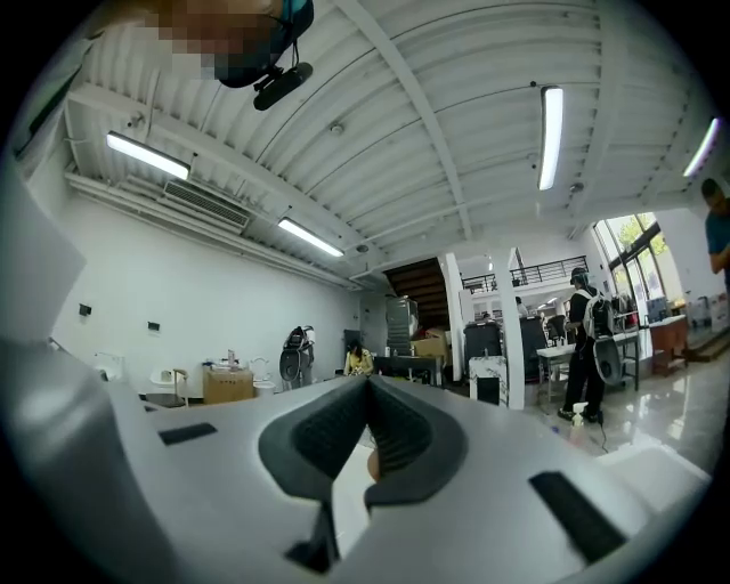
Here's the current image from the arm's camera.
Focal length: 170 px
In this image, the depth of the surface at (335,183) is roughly 190 cm.
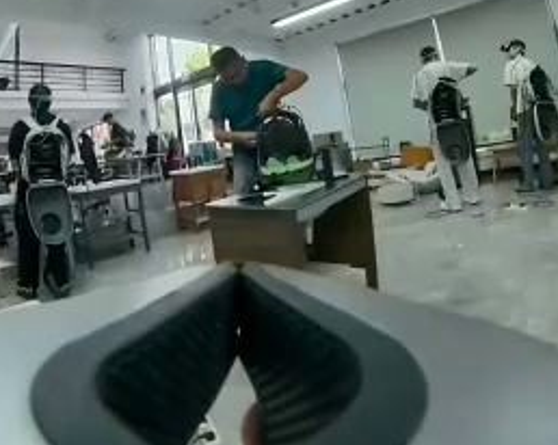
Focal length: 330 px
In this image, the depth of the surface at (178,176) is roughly 409 cm.
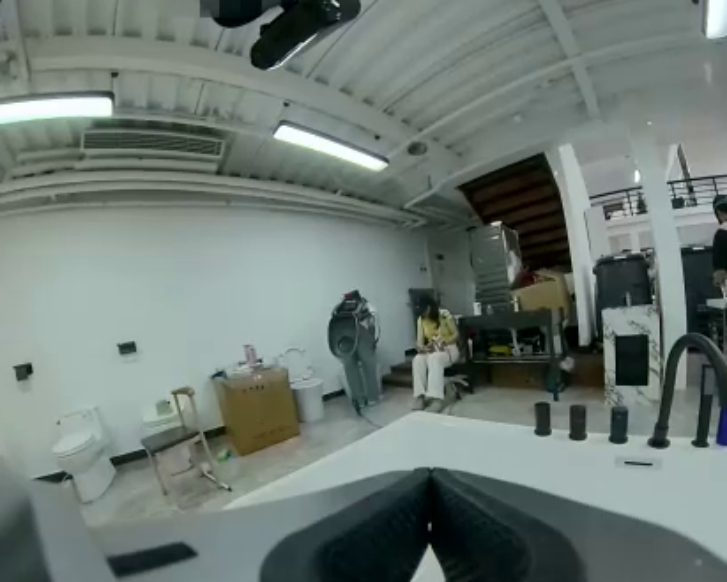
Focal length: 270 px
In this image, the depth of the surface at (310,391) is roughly 278 cm.
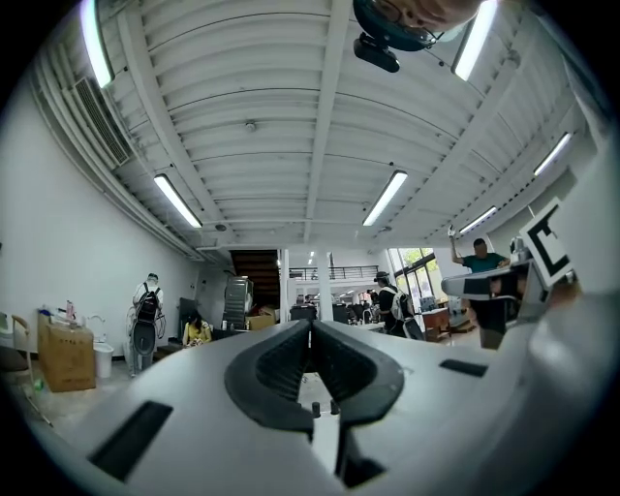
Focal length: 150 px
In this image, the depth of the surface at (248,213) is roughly 267 cm.
